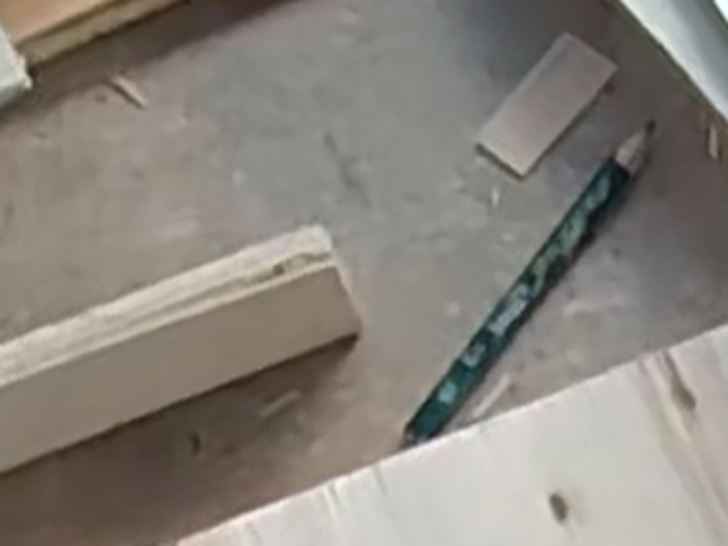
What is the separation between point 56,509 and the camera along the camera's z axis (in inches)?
16.67

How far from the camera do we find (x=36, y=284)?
17.27 inches

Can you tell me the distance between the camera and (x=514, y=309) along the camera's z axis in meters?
0.416

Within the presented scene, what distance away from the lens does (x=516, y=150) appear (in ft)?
1.410

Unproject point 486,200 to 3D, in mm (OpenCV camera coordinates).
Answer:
(30, -18, 428)

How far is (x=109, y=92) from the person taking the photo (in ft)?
1.469

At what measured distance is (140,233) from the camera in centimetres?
43.7

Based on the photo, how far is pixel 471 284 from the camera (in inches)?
16.64

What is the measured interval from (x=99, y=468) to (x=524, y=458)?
0.350ft

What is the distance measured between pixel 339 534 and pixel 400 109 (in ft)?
0.369

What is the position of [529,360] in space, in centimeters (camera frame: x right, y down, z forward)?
(4.0, 2.1, 41.7)

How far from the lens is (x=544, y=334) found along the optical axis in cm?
41.8

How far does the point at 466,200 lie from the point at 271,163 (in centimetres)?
4.9

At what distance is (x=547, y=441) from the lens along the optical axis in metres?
0.381

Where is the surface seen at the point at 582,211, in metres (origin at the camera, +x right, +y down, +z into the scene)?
(0.053, -0.015, 0.418)
